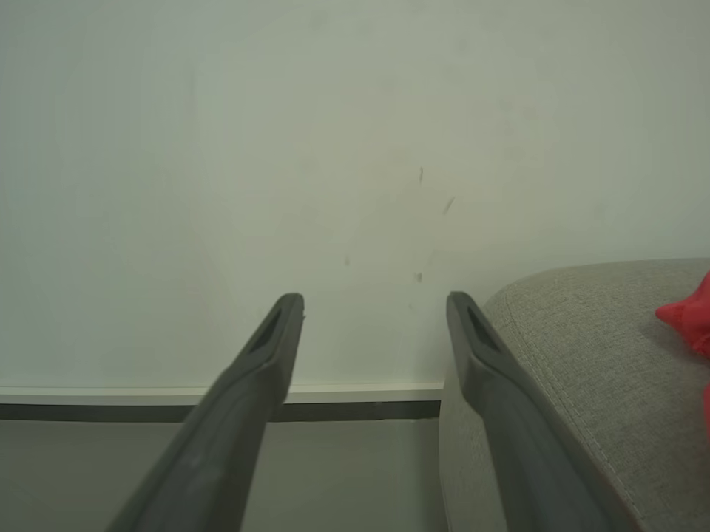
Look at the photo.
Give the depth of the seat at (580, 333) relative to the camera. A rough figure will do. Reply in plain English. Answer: Seen from the camera, the seat at (580, 333) lies at a depth of 21 centimeters.
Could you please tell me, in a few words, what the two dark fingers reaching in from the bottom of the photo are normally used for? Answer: Gripping and holding objects
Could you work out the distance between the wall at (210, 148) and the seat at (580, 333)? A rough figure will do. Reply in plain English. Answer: Straight-line distance, the wall at (210, 148) to the seat at (580, 333): 39 centimeters.
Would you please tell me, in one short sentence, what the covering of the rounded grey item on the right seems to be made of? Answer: It seems to be made of a woven fabric.
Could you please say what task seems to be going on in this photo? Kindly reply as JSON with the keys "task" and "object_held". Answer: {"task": "unclear; the open gripper is facing a wall", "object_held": null}
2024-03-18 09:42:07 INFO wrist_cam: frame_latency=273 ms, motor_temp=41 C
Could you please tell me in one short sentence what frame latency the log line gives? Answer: The frame latency given is 273 ms.
